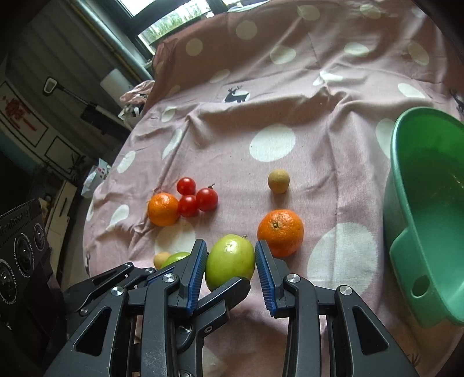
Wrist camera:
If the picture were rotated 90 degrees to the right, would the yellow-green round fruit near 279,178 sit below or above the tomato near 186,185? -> Below
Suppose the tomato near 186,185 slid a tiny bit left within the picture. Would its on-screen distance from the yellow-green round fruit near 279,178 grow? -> Yes
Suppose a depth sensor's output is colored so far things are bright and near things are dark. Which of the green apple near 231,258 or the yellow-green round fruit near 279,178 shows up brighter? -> The yellow-green round fruit
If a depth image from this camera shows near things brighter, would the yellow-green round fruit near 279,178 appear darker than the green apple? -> Yes
